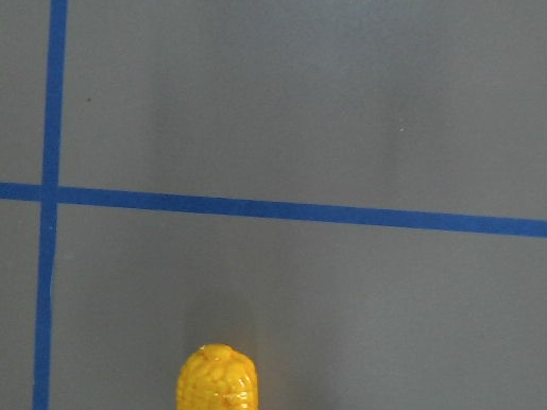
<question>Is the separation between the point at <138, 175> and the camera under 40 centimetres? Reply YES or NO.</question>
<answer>YES</answer>
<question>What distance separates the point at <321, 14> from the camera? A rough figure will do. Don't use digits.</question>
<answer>twenty-seven centimetres</answer>
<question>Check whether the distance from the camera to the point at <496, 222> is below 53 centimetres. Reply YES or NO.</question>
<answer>YES</answer>
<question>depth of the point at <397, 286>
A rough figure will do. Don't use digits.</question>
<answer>twenty-eight centimetres</answer>
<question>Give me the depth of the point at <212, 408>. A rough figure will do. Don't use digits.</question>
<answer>twenty-six centimetres</answer>
